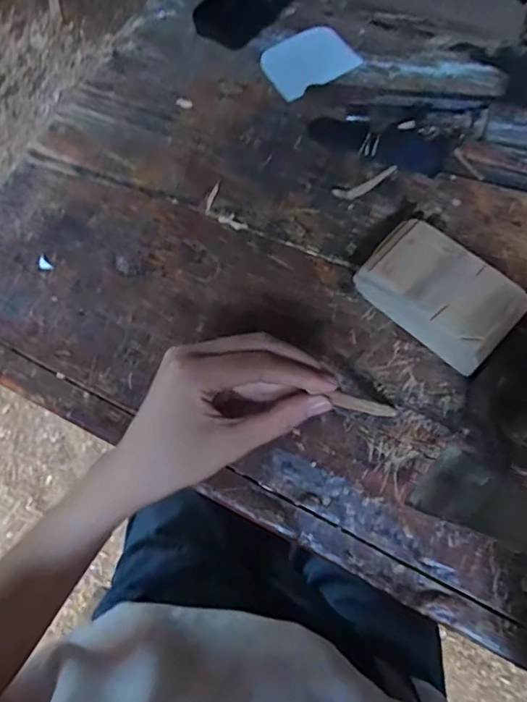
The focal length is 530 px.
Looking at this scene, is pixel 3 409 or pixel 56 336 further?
pixel 3 409

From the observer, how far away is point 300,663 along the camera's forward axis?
1.109 ft

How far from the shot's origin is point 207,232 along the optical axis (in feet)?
1.376

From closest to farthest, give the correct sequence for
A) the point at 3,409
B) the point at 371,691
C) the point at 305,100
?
the point at 371,691 → the point at 305,100 → the point at 3,409

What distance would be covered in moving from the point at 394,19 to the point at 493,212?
0.232 metres

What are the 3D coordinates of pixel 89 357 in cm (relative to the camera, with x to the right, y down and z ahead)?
(-12.5, 0.4, 38.3)

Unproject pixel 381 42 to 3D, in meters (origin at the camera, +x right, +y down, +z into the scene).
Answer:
(0.109, -0.286, 0.494)

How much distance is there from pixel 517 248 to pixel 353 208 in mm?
128

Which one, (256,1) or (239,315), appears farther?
(256,1)

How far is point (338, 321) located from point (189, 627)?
0.802ft

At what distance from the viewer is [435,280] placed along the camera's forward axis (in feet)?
1.155

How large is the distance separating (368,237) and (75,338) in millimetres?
232

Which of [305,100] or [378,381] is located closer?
[378,381]

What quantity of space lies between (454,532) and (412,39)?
438mm

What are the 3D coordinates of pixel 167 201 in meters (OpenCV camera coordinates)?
(-0.078, -0.122, 0.434)

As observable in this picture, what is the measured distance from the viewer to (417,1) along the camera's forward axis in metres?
0.516

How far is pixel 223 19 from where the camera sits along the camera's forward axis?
49.9 centimetres

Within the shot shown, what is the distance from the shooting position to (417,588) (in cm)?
32.7

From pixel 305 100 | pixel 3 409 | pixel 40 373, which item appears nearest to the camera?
pixel 40 373

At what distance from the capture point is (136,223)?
16.70 inches

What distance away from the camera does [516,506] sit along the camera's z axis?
336mm

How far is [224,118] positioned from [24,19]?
1.775 m

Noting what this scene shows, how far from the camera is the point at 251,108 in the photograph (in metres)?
0.466
